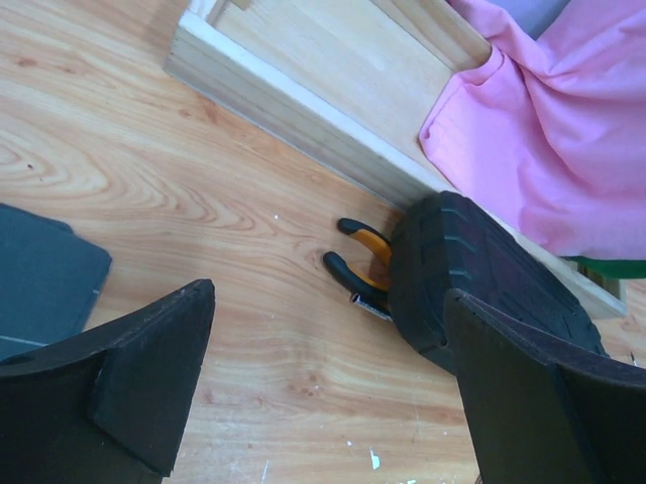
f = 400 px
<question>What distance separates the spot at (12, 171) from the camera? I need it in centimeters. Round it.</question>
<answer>Roughly 23 centimeters.</answer>
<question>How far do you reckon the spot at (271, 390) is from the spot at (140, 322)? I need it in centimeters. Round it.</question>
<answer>Looks like 19 centimeters.</answer>
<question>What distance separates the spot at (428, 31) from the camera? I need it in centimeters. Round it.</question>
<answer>Its depth is about 45 centimeters.</answer>
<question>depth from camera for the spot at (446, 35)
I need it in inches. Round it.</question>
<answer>It's 18 inches away.</answer>
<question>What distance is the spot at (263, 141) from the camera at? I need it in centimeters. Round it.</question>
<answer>About 32 centimeters.</answer>
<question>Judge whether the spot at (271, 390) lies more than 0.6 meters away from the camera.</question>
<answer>no</answer>
